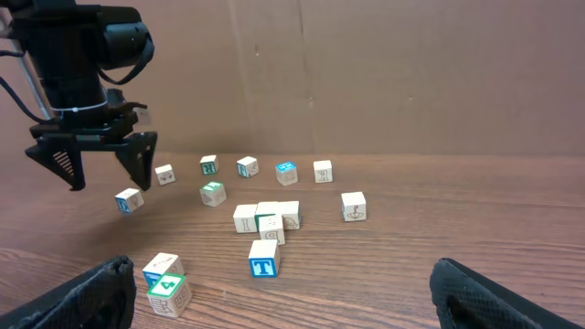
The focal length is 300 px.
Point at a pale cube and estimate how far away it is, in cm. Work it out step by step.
Pixel: (352, 199)
Opposite edges: (354, 192), (354, 220)
Span in the image = 220 - 192 = 28 px
True span ≈ 4.0 cm
Distance from the camera = focal length × true span / span in the image = 300 × 4.0 / 28 = 42.9 cm
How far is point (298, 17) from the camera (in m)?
0.555
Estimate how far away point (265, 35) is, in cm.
58.6
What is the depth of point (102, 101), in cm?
35.4
